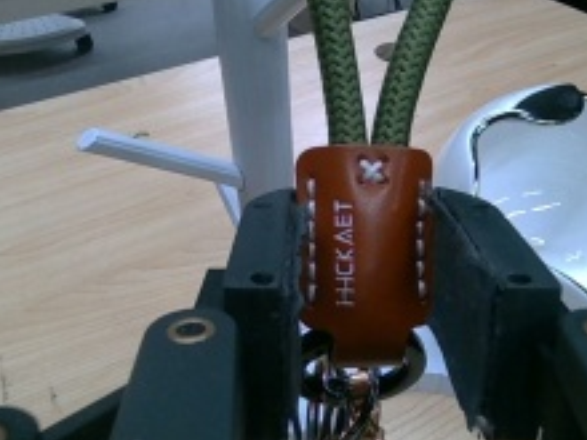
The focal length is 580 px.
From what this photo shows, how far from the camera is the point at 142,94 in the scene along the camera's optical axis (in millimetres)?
509

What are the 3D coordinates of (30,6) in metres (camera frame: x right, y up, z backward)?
(-0.626, 0.510, -1.378)

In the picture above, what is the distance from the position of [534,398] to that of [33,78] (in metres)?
2.029

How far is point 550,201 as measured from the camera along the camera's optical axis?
0.312 metres

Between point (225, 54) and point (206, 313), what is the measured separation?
0.109 m

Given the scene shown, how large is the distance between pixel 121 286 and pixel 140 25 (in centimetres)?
202.8

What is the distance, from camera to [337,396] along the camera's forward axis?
3.83 inches

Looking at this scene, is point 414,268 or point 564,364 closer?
point 564,364

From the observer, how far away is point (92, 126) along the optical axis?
0.471 metres

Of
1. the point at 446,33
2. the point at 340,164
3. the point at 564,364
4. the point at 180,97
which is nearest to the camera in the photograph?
the point at 564,364

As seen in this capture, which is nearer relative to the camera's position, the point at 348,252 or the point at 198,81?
the point at 348,252

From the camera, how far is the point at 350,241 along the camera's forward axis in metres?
0.094

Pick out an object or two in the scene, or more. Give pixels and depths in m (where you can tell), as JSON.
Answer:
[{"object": "peg", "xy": [156, 153], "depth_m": 0.164}, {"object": "green cord", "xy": [382, 6]}]

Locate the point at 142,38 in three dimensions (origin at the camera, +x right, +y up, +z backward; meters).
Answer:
(-0.535, 0.648, -2.059)

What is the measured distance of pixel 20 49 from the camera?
1.841m

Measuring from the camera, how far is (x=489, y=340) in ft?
0.255

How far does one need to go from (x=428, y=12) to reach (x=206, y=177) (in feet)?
0.317

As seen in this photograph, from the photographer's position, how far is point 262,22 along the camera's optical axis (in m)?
0.151
